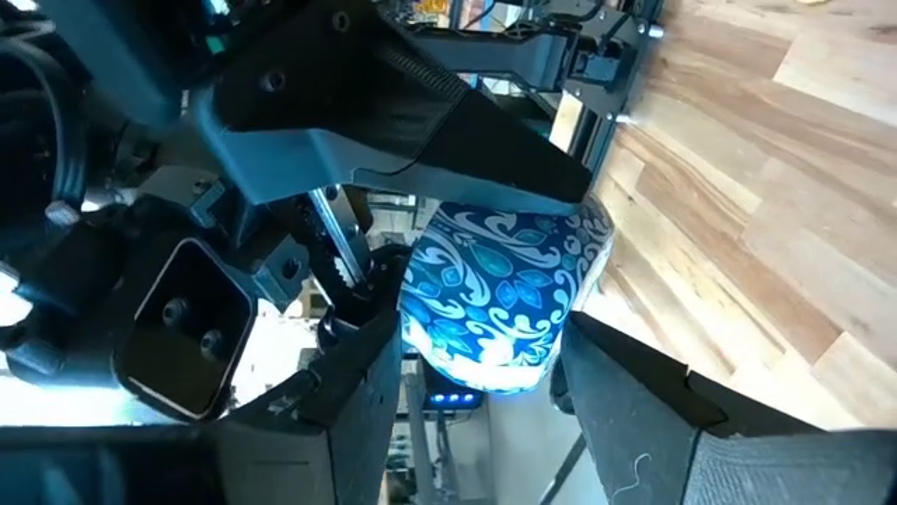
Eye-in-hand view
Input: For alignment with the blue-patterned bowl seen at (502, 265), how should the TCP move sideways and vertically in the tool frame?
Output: right by 2 millimeters, then up by 18 millimeters
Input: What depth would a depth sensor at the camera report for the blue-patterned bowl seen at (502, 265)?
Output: 104 millimeters
